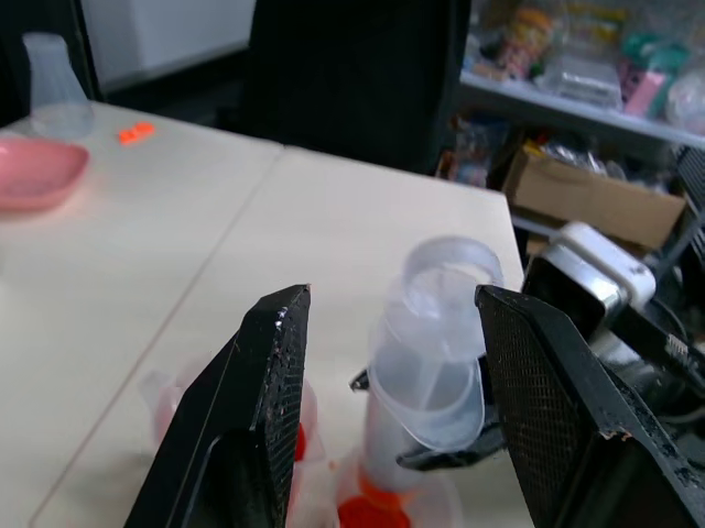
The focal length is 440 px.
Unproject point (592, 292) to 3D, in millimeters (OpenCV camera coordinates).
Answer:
(98, 11, 177)

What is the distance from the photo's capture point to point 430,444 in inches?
6.35

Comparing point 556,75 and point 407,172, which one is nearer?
point 407,172

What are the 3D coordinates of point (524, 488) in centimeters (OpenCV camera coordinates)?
(3.0, 4.0, 7.6)

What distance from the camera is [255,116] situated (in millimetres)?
830

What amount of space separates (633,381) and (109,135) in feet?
2.42

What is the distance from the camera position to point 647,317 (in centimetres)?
17.8

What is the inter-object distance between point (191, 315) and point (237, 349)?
39.3cm

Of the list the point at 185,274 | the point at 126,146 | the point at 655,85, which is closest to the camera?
the point at 185,274

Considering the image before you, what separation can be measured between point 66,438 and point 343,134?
0.65m

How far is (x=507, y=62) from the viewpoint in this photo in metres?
1.46

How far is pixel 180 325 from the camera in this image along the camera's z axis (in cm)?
42.4

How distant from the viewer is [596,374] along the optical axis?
0.07 metres

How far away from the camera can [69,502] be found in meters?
0.29

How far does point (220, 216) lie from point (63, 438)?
12.44 inches

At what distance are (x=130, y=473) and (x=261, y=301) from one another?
307 millimetres

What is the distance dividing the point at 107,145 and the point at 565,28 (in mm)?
1449

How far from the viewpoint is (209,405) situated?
0.06 meters

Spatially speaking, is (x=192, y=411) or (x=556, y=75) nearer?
(x=192, y=411)

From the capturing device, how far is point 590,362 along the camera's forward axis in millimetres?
67

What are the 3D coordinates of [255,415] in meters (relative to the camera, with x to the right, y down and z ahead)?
(-0.014, 0.021, 0.061)

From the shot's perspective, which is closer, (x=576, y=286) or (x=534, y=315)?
(x=534, y=315)

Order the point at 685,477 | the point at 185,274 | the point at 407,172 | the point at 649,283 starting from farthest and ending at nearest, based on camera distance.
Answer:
the point at 407,172 > the point at 185,274 > the point at 649,283 > the point at 685,477
